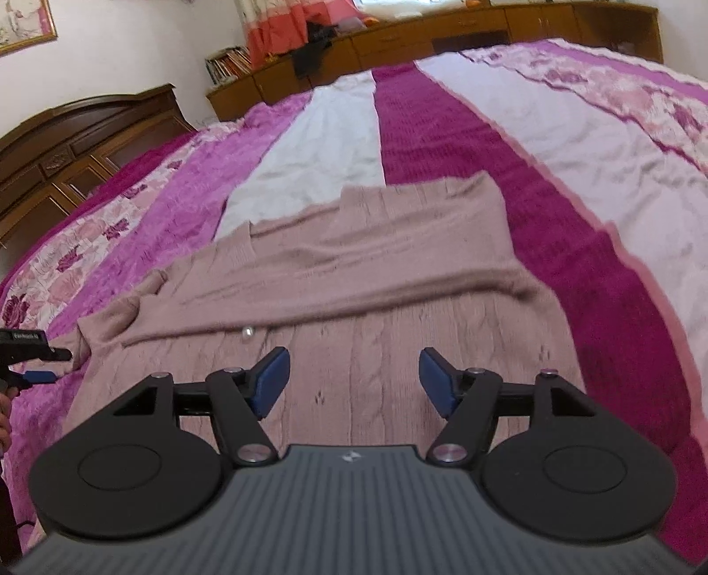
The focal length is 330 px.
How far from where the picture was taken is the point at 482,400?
0.075 meters

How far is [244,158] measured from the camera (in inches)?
30.48

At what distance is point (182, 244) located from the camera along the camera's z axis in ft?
1.698

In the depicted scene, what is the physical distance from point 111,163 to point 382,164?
1.325 metres

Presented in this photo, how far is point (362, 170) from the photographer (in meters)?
0.471

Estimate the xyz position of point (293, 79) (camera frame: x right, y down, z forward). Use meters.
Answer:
(-0.427, -1.406, 2.032)

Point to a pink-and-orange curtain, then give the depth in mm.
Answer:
(283, 26), 1861 mm

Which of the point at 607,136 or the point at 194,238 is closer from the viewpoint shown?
the point at 607,136

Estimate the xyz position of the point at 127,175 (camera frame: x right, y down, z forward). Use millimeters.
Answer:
(-861, -384, 1003)

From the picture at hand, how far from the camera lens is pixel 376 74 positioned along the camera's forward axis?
1.123m

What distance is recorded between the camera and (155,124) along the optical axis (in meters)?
1.437

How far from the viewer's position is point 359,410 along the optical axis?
181 mm

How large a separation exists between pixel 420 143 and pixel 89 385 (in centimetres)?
54.9

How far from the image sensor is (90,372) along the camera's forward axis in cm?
27.0

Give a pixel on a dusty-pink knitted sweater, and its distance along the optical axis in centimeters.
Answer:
[354, 274], 27.6 centimeters

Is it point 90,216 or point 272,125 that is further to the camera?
point 272,125

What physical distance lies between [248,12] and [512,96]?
2.436 m

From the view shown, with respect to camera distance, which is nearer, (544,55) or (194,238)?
(194,238)

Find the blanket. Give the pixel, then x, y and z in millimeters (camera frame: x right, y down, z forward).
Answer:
(442, 146), at (127, -184, 431)

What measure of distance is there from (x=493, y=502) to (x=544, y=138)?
1.465 feet

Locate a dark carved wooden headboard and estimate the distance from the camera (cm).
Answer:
(89,132), 103.8 cm
